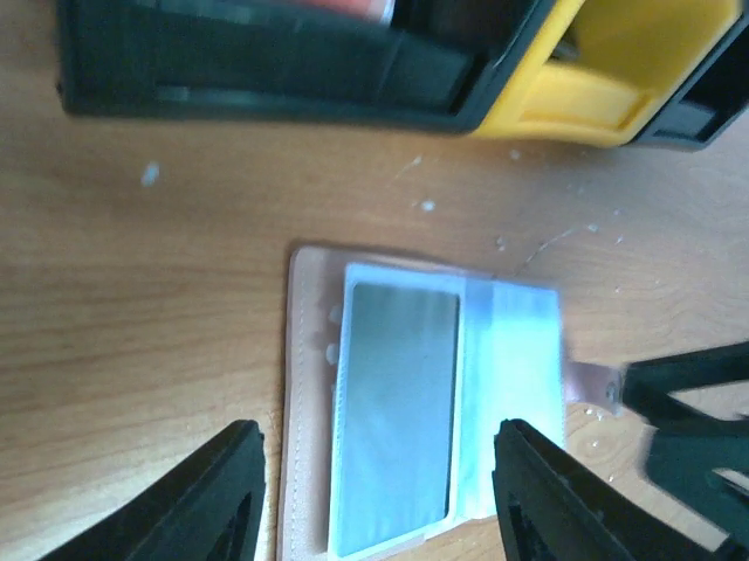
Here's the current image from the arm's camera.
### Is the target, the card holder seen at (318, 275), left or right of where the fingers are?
left

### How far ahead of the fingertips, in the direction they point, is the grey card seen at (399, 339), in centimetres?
7

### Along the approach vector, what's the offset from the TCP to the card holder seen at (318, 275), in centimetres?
7

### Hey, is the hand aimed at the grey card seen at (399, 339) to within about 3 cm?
yes

